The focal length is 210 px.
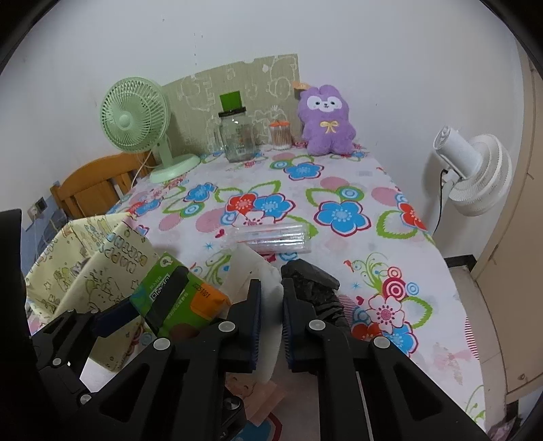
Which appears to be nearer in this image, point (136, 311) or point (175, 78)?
point (136, 311)

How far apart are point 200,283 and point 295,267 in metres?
0.08

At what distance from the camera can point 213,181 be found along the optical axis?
0.46m

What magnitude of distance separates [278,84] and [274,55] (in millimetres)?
97

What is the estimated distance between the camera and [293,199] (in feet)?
1.11

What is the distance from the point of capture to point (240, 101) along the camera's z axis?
0.44m

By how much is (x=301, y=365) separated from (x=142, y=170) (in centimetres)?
83.0

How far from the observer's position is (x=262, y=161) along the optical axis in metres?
0.50

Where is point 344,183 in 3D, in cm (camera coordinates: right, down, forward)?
(13.8, -9.1, 36.0)

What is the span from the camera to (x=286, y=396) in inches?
4.97

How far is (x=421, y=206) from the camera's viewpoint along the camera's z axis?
685 millimetres

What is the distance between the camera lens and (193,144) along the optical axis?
64.1cm

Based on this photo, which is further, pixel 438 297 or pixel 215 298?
pixel 438 297

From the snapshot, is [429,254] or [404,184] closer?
[429,254]

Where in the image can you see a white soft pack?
[261,274]

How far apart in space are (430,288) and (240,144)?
49.4 cm

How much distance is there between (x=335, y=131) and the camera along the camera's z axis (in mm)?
442

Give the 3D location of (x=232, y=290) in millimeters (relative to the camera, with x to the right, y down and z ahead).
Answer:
(-29, 45, 155)
